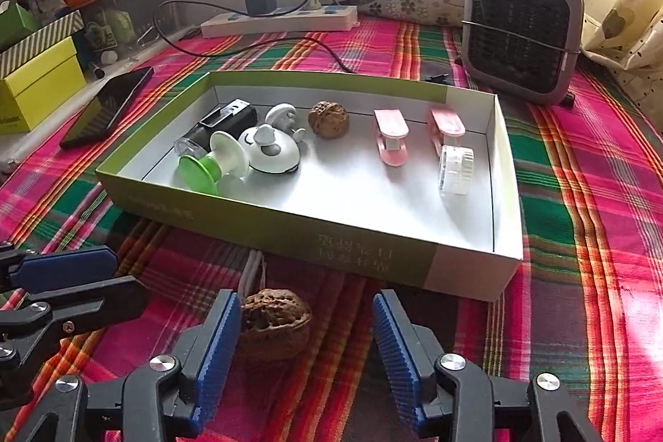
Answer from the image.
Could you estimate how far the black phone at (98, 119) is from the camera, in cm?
It's roughly 31 centimeters from the lens.
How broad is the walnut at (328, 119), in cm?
Just about 3 centimeters.
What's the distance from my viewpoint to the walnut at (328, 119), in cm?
Around 22 centimeters.
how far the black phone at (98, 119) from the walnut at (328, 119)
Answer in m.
I get 0.26 meters.
